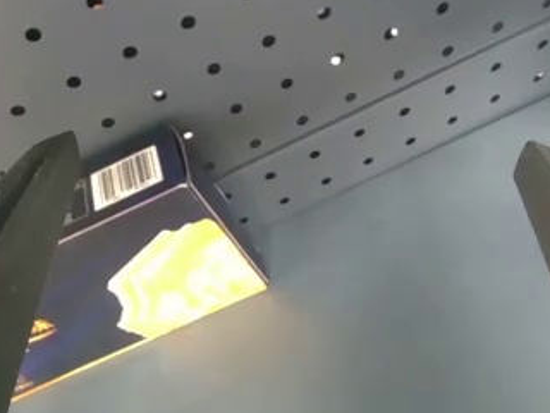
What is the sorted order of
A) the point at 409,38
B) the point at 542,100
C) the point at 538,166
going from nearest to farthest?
the point at 538,166 → the point at 409,38 → the point at 542,100

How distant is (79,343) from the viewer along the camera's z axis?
0.882ft

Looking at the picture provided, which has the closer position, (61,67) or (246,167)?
(61,67)

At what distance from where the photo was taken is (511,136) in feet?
0.987

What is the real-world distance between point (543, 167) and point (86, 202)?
159 millimetres

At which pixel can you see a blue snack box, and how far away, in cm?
(117, 277), 23.6 cm

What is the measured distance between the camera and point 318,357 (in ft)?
0.882

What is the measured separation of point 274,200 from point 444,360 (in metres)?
0.111

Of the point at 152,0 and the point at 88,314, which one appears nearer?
the point at 152,0

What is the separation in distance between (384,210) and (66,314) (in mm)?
165

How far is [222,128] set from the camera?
243 millimetres

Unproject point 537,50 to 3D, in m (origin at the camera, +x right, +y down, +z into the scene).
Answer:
(0.126, -0.075, 0.272)

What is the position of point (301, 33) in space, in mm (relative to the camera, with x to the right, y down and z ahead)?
(10, -67, 217)

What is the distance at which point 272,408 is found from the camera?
0.860ft

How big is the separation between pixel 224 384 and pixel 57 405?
0.091 metres

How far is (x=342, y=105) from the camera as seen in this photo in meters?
0.257

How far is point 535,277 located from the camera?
10.33 inches

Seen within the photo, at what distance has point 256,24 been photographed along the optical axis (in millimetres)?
208
